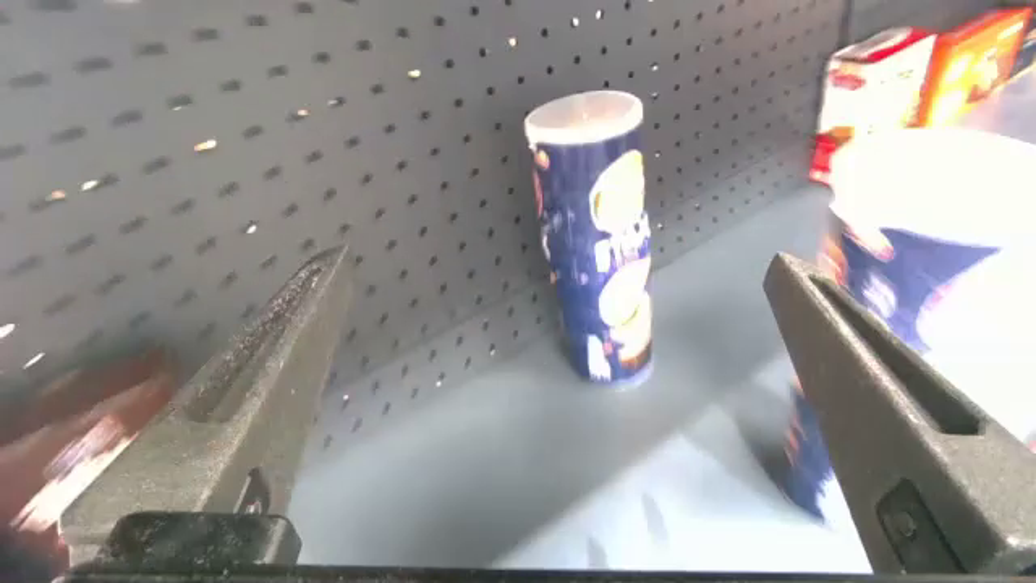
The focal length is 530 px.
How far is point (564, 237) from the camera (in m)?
0.338
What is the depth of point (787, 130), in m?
0.567
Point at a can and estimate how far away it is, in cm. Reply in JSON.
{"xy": [585, 127], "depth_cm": 30.0}
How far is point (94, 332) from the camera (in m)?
0.280
